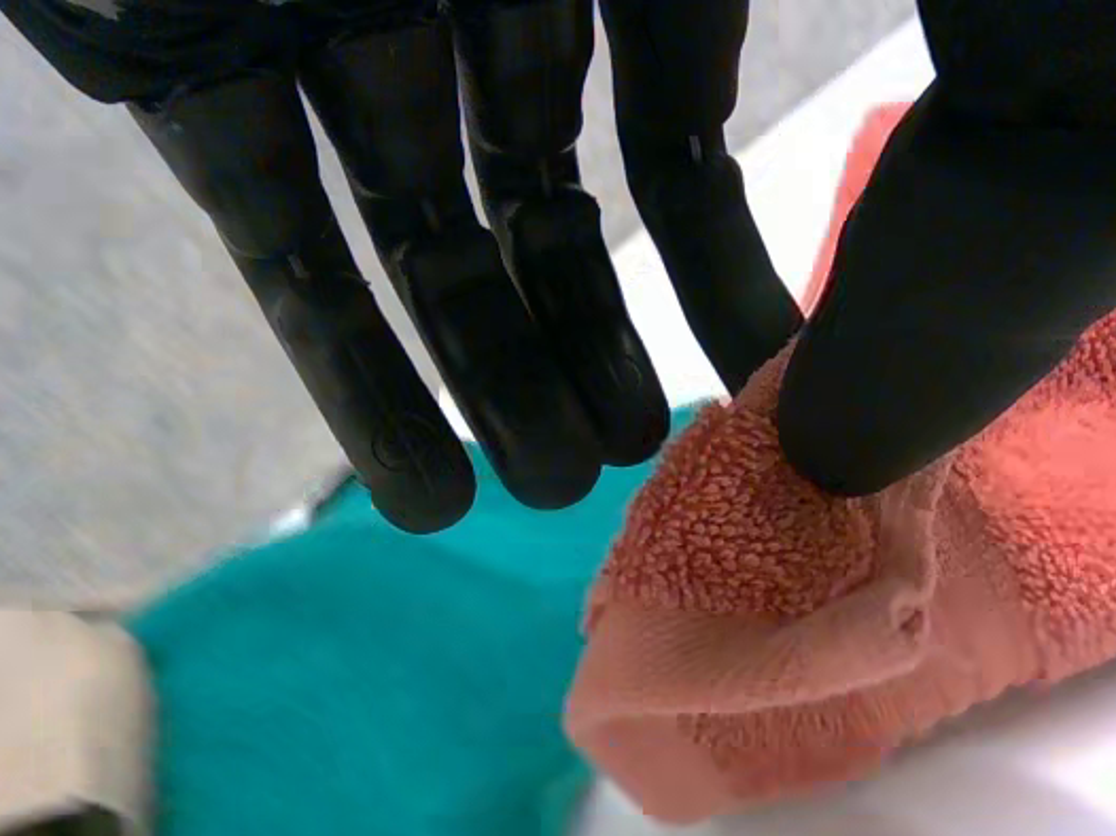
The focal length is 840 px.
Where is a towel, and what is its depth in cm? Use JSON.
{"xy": [372, 779], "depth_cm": 20.9}
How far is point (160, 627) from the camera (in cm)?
24.7
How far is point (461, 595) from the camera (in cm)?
26.4
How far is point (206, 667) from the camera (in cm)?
23.3
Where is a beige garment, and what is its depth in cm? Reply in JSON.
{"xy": [56, 684], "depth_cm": 20.7}
